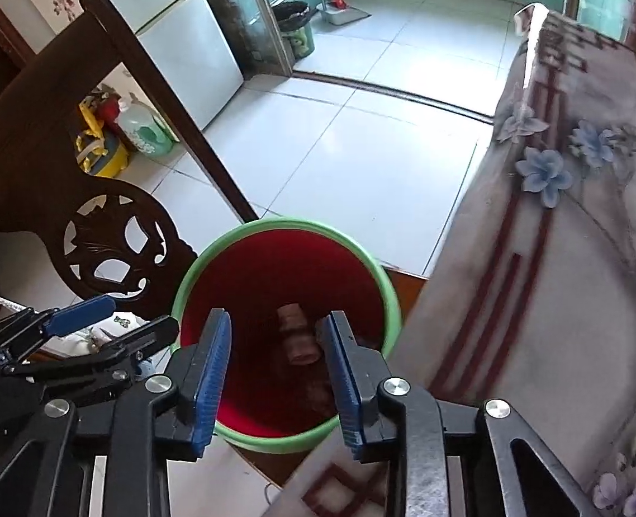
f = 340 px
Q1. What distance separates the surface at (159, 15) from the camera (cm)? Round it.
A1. 103 cm

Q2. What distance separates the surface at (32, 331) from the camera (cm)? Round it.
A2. 16 cm

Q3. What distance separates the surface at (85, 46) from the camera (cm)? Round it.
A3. 26 cm

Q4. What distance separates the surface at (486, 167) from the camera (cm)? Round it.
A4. 29 cm

